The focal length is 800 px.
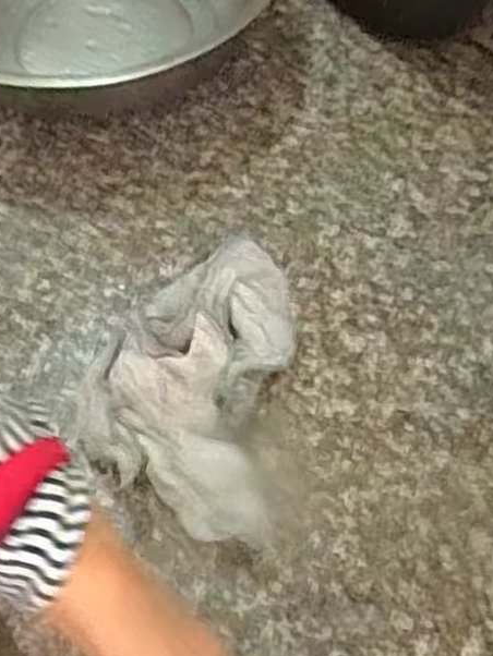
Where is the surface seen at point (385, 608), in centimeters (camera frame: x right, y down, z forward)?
(8.4, 17.0, 49.4)

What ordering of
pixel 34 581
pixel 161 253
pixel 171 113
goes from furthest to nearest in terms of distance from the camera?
pixel 171 113 → pixel 161 253 → pixel 34 581

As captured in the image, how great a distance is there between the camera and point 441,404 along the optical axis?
567 mm

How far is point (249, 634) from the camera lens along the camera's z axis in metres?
0.485

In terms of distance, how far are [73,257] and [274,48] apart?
0.306 meters

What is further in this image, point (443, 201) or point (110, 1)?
point (110, 1)

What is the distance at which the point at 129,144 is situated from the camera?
693mm

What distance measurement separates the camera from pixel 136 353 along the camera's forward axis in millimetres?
545

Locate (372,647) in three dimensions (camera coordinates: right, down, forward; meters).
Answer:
(0.074, 0.189, 0.482)

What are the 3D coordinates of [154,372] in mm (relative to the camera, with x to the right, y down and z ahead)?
(-62, 30, 537)

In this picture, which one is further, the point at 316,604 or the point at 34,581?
the point at 316,604

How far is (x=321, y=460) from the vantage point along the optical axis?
54.4 centimetres

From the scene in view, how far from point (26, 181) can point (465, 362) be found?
0.388m

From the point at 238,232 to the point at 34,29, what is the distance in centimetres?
34.5

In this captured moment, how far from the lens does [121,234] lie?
64.6 cm

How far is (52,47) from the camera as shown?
77.8 centimetres

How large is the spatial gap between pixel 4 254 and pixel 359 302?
0.283 meters

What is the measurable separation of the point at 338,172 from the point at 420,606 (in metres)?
0.355

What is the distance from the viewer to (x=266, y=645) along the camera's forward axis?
1.581 feet

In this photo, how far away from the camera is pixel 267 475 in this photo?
53.5 cm

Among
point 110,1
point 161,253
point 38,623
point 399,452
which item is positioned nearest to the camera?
point 38,623

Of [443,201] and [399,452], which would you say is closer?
[399,452]

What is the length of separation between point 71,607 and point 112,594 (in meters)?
0.019
